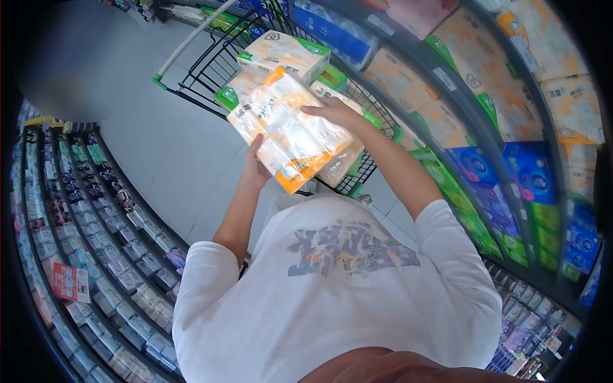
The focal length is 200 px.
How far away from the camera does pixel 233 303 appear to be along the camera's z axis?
0.609ft

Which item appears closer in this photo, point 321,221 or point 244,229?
point 321,221

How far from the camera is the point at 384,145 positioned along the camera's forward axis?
35.9cm

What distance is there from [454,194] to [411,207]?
121.0cm

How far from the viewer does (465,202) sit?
3.595ft

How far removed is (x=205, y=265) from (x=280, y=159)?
0.936 ft

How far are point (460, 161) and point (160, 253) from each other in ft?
6.891

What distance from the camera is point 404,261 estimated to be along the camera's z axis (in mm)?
226

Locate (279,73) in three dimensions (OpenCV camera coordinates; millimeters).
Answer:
(-81, -307, 429)

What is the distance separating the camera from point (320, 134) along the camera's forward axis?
0.430 meters

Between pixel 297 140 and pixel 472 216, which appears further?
pixel 472 216

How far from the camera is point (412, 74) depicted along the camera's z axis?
0.576 m

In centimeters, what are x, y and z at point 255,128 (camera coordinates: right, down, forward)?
(-13.7, -15.9, 45.1)

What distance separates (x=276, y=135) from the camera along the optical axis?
0.444 m

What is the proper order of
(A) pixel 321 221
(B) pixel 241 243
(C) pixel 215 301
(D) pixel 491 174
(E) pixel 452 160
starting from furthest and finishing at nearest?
(E) pixel 452 160 > (D) pixel 491 174 > (B) pixel 241 243 > (A) pixel 321 221 > (C) pixel 215 301

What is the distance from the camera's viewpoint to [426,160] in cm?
110.7

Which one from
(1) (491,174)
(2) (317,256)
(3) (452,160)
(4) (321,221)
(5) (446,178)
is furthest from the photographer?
(5) (446,178)

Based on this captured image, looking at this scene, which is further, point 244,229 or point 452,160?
point 452,160

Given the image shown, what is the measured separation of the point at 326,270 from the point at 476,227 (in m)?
1.665

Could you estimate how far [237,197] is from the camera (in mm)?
419

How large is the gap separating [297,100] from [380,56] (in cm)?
48.5

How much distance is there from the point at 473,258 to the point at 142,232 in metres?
1.860

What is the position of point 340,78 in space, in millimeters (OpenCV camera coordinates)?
(111, -432, 639)
